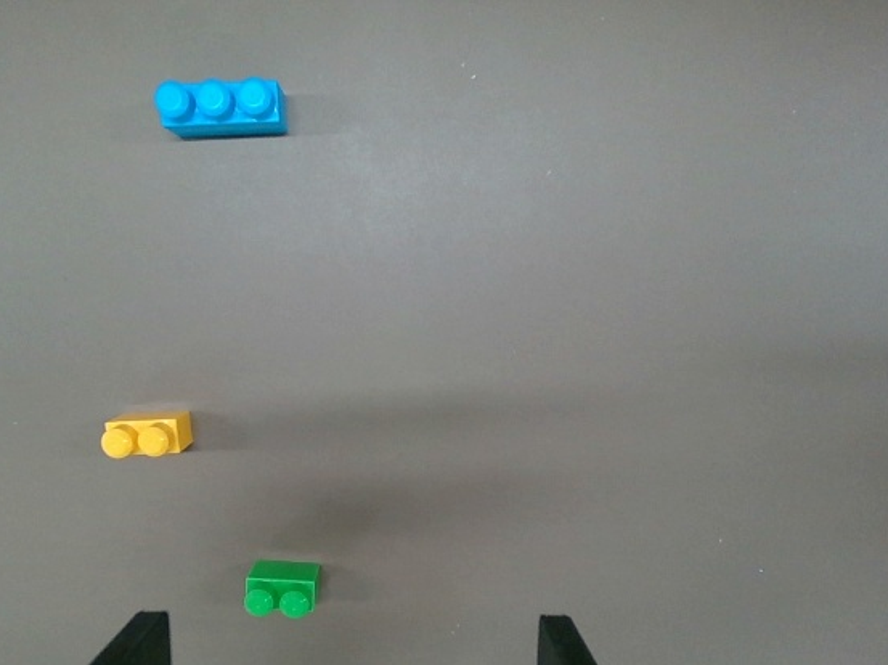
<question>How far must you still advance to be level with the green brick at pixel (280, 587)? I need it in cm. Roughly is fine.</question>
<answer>38</answer>
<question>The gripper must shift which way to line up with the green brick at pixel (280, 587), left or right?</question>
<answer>left</answer>
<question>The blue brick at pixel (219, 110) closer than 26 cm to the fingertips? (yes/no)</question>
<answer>No</answer>
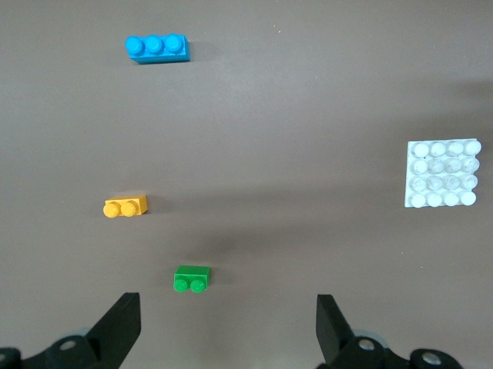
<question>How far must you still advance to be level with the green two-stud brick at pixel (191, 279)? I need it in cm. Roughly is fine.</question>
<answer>39</answer>
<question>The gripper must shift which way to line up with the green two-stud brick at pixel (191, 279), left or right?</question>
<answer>left</answer>
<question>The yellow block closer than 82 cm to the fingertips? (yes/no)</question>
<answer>Yes</answer>
